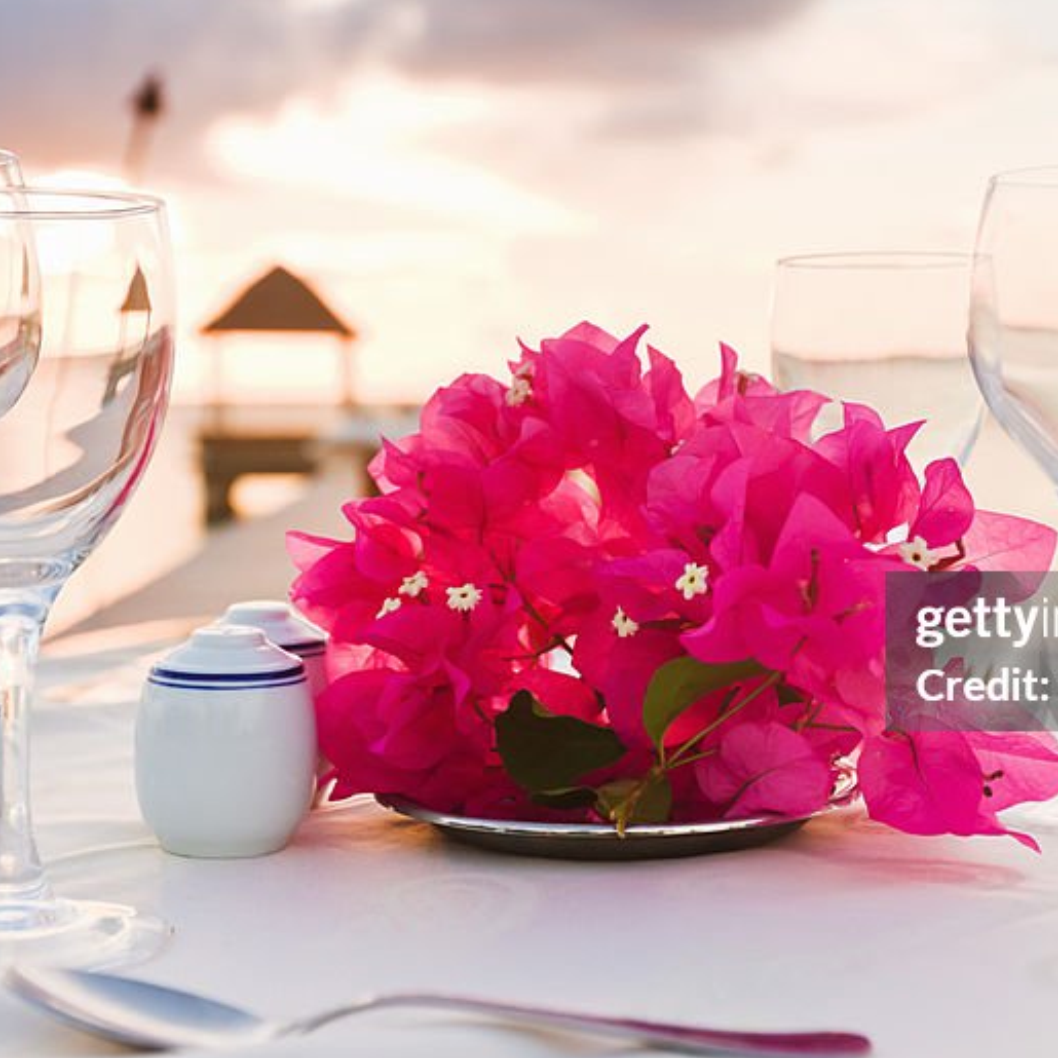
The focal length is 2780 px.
farthest of the wine glass at (3,479) and the ceramic lid at (227,660) = ceramic lid
the dark plate at (602,837) range from camera (inches) = 30.8
depth at the flower arrangement (inches) = 31.1
sensor-to-white ceramic jar at (224,746) distance (inches) = 31.6
estimated 3D distance, the dark plate at (602,837) to the ceramic lid at (227,660) (inches) = 4.9
